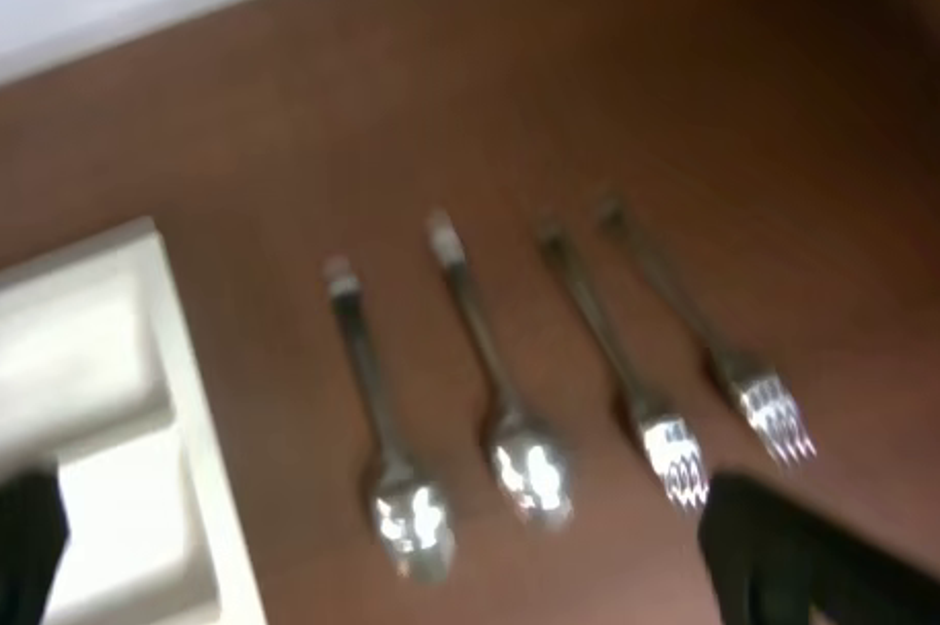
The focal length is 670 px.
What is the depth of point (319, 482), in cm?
39.5
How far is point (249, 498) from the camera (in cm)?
39.5
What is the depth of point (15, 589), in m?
0.083
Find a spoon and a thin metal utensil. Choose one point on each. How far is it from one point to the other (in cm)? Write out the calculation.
Spoon: at (525, 451), depth ~ 39.0 cm
Thin metal utensil: at (753, 387), depth ~ 38.4 cm
Difference in the image plane ~ 13.7 cm
Depth difference = 39.0 - 38.4 = 0.6 cm
Total distance = sqrt(difference in the image plane**2 + depth difference**2) = sqrt(13.7**2 + 0.6**2) = 13.7 cm
